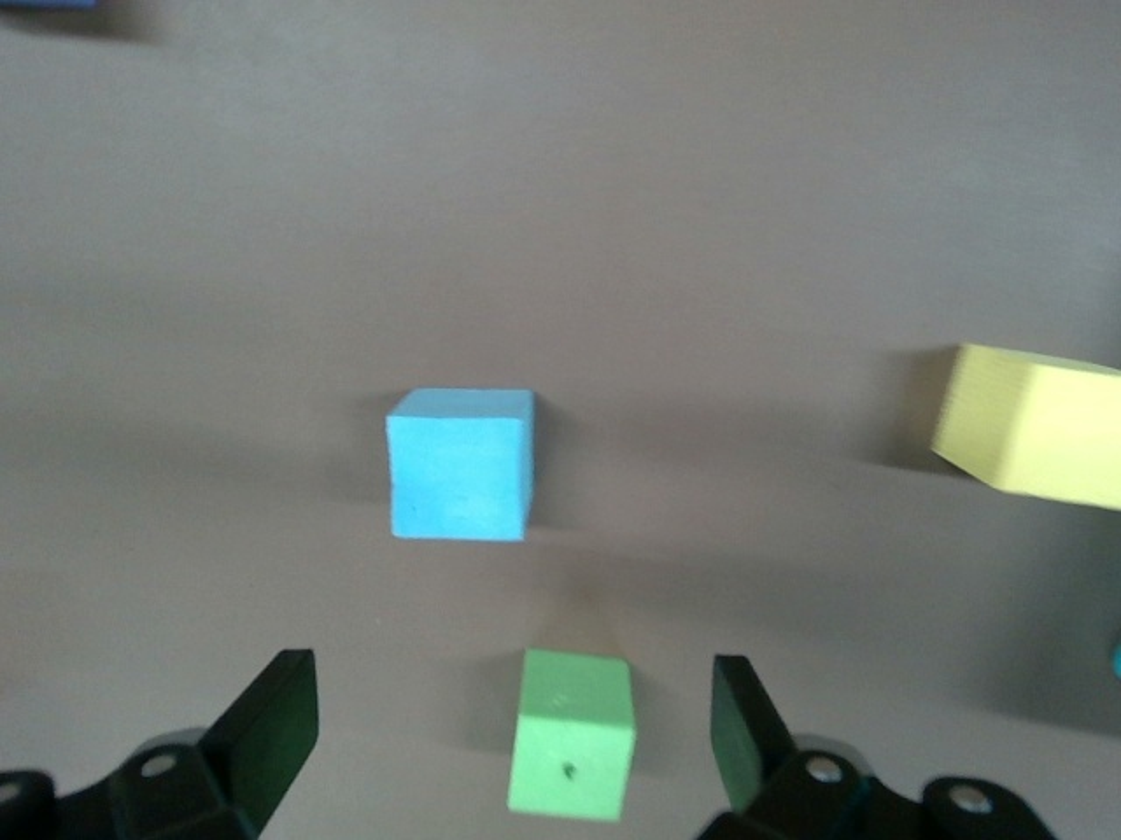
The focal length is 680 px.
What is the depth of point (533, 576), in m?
0.390
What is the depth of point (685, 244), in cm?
34.0
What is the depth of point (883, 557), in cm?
38.1
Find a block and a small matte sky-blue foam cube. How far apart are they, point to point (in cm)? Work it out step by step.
Block: pixel (573, 742), depth: about 34.8 cm
Small matte sky-blue foam cube: pixel (461, 441), depth: about 30.4 cm
Gap across the image: about 16.5 cm
Depth gap = 34.8 - 30.4 = 4.4 cm
Total distance = sqrt(gap across the image^2 + depth gap^2) = sqrt(16.5^2 + 4.4^2) = 17.1 cm
